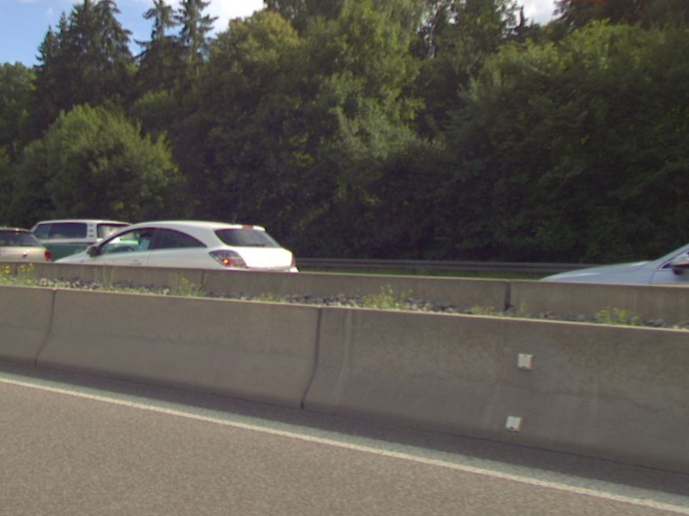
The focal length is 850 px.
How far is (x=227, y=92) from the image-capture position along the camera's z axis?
4466cm

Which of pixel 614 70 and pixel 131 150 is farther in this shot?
pixel 131 150

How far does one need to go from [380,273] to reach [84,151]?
4328 centimetres

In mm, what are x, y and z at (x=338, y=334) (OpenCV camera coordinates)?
(-63, 589, 6965)

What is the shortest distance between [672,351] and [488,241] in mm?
31238

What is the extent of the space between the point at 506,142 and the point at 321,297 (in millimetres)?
29710

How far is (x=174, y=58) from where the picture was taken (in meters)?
75.9

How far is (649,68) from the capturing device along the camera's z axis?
33.6m

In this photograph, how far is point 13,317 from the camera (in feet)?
30.5

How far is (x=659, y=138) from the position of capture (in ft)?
106

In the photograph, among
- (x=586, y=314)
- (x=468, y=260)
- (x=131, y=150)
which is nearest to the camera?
(x=586, y=314)

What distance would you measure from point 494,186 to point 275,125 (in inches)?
447

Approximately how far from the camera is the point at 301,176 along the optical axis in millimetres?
41625

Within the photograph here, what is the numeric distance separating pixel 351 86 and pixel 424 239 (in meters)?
8.13

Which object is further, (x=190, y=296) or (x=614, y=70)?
(x=614, y=70)

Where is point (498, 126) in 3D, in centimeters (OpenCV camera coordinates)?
(611, -525, 3580)

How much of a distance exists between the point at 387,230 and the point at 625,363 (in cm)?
3385

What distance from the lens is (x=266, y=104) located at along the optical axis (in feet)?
141

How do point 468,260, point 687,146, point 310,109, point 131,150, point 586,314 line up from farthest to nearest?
1. point 131,150
2. point 310,109
3. point 468,260
4. point 687,146
5. point 586,314

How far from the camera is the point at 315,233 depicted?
4128 centimetres

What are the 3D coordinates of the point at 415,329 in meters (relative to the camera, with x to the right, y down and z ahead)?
(0.51, 0.52, 6.59)

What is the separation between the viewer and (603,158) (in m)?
33.3

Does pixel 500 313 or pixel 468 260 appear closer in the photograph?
pixel 500 313
